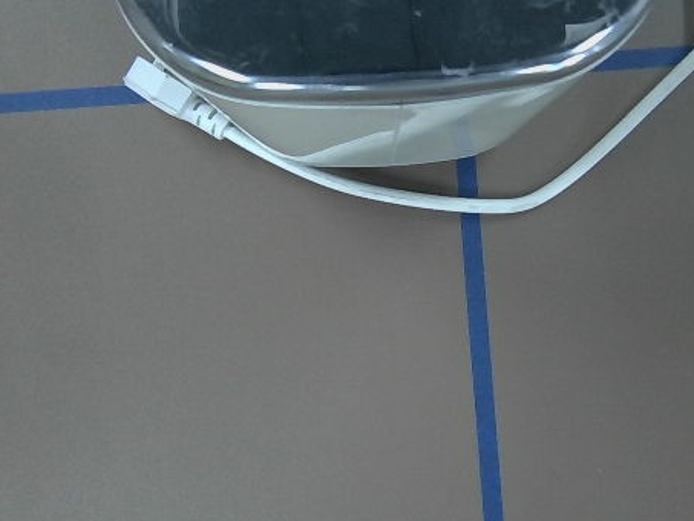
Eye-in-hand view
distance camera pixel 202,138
371 millimeters
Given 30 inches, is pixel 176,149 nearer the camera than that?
yes
